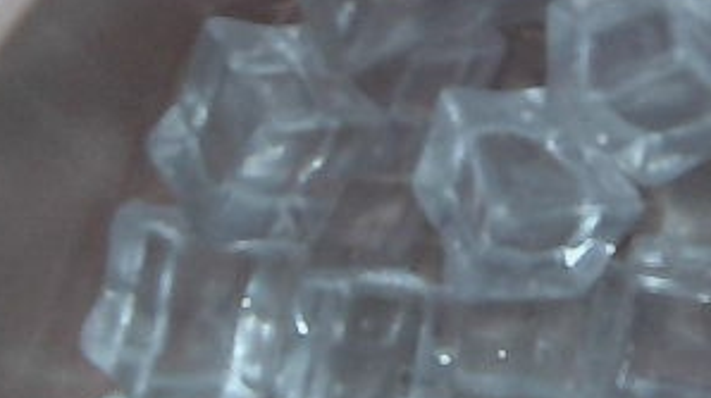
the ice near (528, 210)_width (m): 0.03
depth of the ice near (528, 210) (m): 0.15
